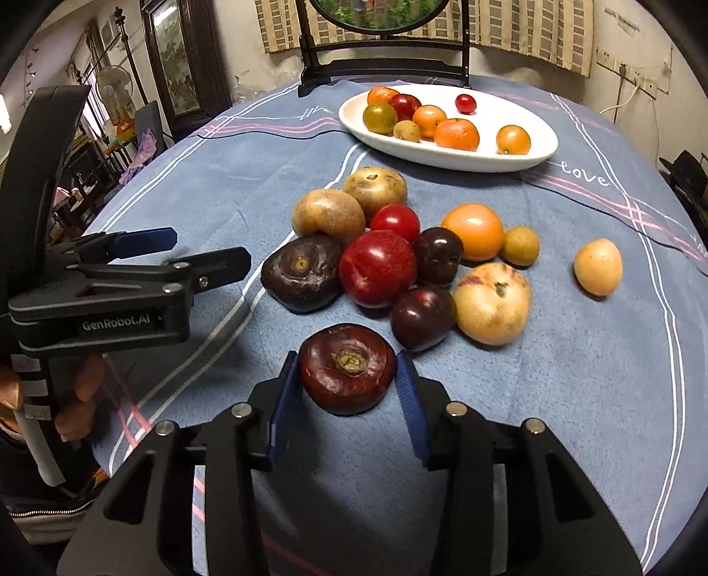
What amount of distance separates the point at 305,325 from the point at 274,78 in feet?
5.140

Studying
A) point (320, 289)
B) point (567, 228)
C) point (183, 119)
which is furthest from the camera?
point (183, 119)

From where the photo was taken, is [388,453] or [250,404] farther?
[388,453]

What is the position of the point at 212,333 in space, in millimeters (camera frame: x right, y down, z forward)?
(-83, 26, 147)

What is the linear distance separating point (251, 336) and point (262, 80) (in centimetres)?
161.6

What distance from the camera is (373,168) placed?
0.592 ft

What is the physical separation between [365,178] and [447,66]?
463 mm

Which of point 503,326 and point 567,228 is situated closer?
point 503,326

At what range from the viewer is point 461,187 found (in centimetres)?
20.3

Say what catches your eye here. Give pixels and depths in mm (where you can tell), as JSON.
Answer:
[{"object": "dark red water chestnut", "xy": [348, 368]}, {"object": "dark purple bulb", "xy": [301, 273], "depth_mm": 141}, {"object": "lone yellow fruit", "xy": [598, 266]}, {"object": "big red plum", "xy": [379, 268], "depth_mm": 119}, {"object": "white oval plate", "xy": [540, 153], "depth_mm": 176}]

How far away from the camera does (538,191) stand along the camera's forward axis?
190 millimetres

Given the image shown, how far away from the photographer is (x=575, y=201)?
0.591 feet

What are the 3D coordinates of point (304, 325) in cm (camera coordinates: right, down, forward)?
(-2.5, 2.0, 14.5)

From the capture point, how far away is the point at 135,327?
0.229 feet

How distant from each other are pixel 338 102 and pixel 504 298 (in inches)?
16.18

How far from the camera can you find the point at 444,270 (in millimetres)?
132

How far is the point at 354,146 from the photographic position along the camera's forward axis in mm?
244

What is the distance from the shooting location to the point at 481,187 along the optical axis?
20.1cm
